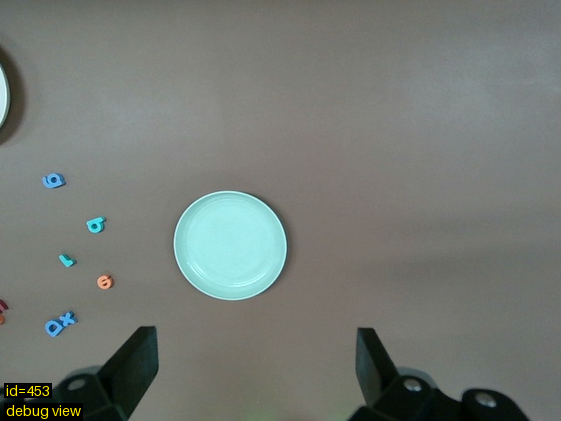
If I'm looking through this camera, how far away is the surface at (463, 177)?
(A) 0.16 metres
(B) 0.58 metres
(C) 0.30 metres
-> B
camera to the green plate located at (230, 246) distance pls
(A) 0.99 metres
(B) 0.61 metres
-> B
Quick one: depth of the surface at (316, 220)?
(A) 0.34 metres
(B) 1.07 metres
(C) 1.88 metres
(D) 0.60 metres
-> D
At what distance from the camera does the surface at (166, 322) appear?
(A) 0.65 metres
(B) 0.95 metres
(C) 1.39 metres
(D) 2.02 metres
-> A
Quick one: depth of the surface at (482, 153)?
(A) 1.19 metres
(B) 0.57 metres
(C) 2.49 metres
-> B
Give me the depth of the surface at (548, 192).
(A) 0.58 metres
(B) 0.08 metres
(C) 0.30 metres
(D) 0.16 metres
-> A
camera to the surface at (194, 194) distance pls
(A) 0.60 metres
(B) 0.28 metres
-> A
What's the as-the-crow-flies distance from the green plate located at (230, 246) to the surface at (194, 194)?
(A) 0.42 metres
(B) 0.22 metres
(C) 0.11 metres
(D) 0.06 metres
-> C
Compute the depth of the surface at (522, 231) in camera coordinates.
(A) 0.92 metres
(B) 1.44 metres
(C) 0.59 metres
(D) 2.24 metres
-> C
